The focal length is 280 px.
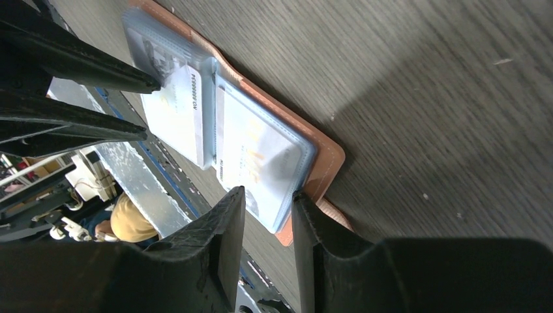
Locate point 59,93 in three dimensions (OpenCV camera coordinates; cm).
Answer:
(-34.4, -10.7, 45.0)

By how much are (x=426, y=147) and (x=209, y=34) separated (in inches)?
4.30

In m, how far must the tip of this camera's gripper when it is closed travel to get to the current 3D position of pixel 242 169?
0.03

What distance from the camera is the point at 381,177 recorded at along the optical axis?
111 millimetres

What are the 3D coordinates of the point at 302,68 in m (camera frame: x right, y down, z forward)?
(0.011, -0.035, 0.109)

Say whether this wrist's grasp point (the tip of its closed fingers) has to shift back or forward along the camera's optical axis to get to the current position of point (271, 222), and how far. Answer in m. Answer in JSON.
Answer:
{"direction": "forward", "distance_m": 0.026}

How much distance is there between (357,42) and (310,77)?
0.02 metres

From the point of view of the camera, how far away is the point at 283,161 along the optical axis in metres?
0.13

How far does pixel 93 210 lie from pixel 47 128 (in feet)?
3.47

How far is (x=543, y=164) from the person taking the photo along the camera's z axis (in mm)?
71

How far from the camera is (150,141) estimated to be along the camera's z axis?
1.044 feet

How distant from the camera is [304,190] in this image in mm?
140

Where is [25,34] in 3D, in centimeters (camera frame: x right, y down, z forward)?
(-11.6, -5.9, 13.1)

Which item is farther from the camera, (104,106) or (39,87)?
(104,106)

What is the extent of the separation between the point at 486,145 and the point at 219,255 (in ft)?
0.26

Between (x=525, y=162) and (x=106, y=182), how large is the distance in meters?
1.03

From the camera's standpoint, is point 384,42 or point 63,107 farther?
point 63,107

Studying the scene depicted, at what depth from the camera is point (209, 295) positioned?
0.07 meters

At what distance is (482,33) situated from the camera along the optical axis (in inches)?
2.57

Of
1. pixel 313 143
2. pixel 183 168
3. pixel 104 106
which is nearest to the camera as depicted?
pixel 313 143

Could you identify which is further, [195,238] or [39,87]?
[39,87]

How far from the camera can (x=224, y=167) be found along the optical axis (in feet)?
0.59

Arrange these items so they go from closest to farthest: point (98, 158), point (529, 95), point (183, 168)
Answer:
point (529, 95), point (183, 168), point (98, 158)

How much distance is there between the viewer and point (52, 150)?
16.8 cm

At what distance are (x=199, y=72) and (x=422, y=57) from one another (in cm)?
10.1

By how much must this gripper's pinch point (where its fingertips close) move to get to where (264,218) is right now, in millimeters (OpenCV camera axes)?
(-3, 19, 30)

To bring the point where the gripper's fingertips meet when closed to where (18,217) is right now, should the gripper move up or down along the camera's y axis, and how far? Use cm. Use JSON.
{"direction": "down", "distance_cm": 14.4}
